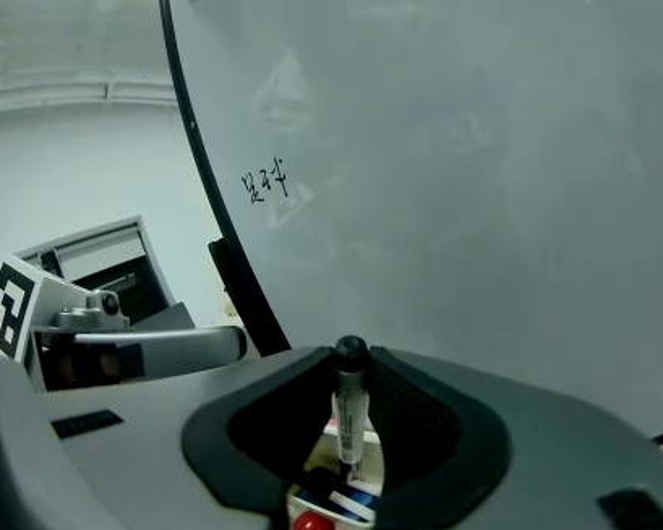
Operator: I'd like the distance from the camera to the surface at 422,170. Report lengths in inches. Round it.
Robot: Somewhere near 5 in.
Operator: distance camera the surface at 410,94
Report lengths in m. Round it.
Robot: Approximately 0.11 m.
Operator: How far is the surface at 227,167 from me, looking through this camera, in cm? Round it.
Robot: Approximately 20 cm.
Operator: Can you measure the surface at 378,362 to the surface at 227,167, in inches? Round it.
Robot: That's roughly 8 in.
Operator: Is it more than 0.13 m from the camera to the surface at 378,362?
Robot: Nope.
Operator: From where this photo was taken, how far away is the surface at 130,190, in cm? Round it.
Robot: The depth is 171 cm.
